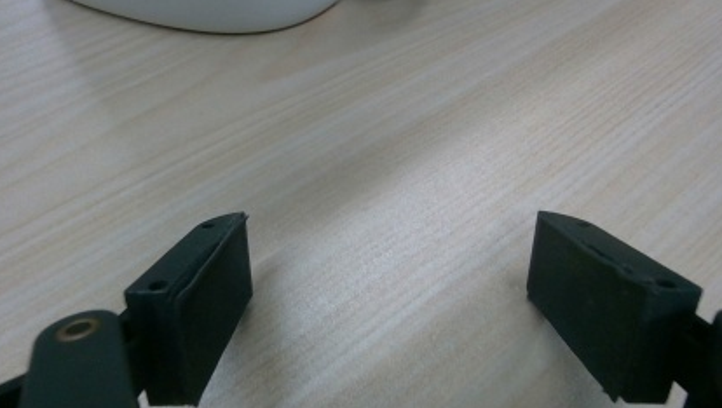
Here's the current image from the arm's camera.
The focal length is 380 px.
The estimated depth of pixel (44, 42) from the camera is eighteen centimetres.
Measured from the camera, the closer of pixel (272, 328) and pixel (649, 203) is pixel (272, 328).
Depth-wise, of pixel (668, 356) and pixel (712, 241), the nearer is pixel (668, 356).
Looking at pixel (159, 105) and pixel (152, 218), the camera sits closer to pixel (152, 218).
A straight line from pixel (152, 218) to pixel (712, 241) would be twenty centimetres long.
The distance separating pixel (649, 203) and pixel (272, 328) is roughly fourteen centimetres.
